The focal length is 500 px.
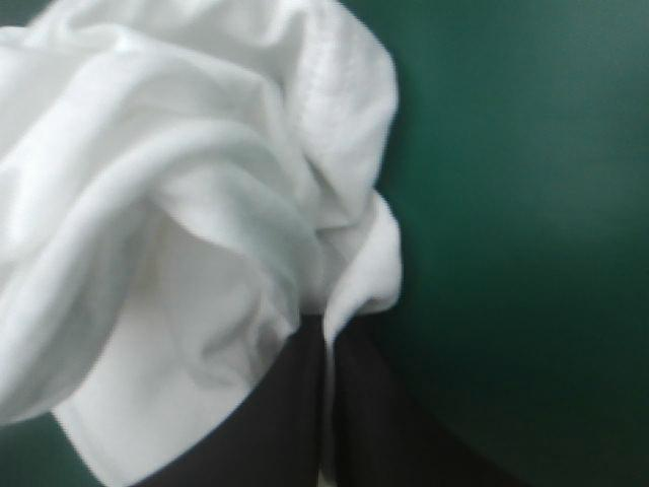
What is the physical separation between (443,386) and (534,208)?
46 mm

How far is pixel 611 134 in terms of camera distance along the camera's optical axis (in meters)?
0.08

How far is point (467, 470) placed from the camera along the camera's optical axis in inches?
2.47

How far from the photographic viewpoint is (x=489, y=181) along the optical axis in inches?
3.84

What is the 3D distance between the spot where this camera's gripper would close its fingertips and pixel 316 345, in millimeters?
22

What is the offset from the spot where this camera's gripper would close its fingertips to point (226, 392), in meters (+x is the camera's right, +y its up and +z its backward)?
(-0.025, -0.010, -0.001)

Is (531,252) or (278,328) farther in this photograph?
(278,328)

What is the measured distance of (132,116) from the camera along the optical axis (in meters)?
0.11

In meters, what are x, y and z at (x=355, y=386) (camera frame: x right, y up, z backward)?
(0.006, -0.029, -0.086)

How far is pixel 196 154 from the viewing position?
109 mm

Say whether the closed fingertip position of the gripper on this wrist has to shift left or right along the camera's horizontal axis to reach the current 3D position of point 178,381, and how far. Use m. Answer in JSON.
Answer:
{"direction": "left", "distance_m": 0.038}

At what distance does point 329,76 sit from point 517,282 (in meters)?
0.06

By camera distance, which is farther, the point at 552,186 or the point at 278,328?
the point at 278,328

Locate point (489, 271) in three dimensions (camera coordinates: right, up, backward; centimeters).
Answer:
(3.4, -1.0, -10.2)

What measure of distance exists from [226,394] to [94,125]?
0.230ft

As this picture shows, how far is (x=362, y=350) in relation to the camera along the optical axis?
0.10 m

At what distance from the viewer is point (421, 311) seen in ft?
0.37

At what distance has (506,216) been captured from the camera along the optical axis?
97 millimetres

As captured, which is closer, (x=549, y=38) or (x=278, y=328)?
(x=549, y=38)

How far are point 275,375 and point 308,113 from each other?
0.06 meters

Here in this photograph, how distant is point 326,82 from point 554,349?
70 mm

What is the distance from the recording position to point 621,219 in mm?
85

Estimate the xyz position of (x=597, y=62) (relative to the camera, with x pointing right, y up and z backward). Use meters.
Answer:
(0.044, 0.026, -0.082)

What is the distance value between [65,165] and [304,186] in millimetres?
53
